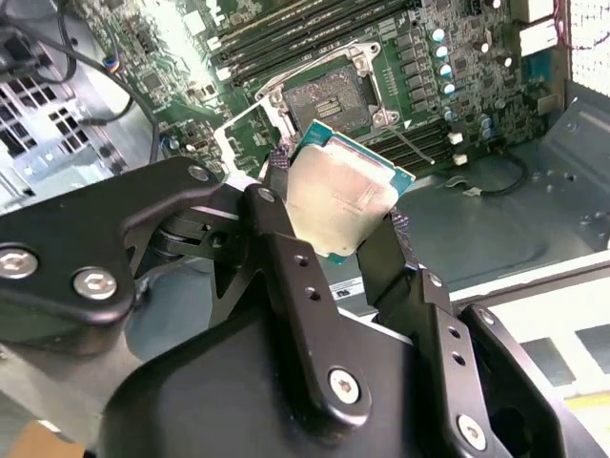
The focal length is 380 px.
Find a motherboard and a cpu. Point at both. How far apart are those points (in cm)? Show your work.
Motherboard: pixel (192, 49), depth ≈ 28.4 cm
Cpu: pixel (338, 196), depth ≈ 14.4 cm
Gap in the image plane ≈ 15.7 cm
Depth gap = 28.4 - 14.4 = 14.0 cm
Distance = sqrt(gap in the image plane^2 + depth gap^2) = sqrt(15.7^2 + 14.0^2) = 21.0 cm
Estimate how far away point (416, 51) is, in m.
0.279
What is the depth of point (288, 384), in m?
0.065
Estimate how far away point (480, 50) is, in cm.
27.1
